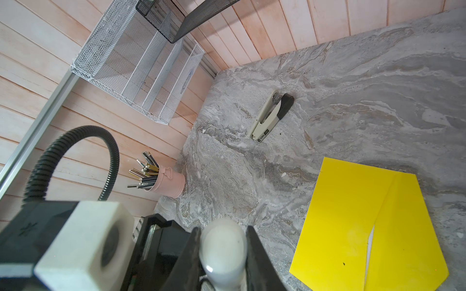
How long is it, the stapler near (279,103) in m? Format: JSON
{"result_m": 0.146}
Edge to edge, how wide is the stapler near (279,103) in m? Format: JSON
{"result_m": 0.056}
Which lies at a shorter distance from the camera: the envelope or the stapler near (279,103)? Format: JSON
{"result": "envelope"}
